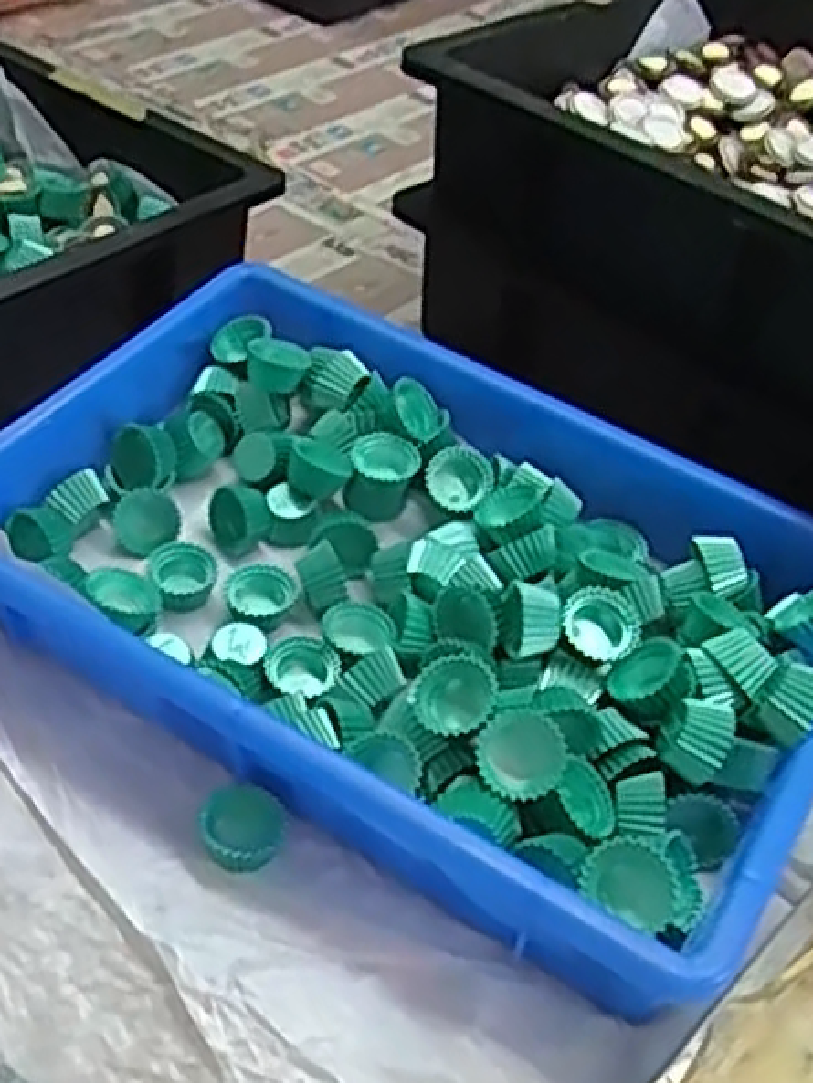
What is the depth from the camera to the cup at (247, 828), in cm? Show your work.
Edges: (242, 783), (242, 873)
Physical size parallel to the image plane ≈ 3.4 cm
Size in the image = 873 - 783 = 90 px
Focal length ≈ 1130 px
Depth = focal length · physical size / size in the image = 1130 · 3.4 / 90 = 42.7 cm
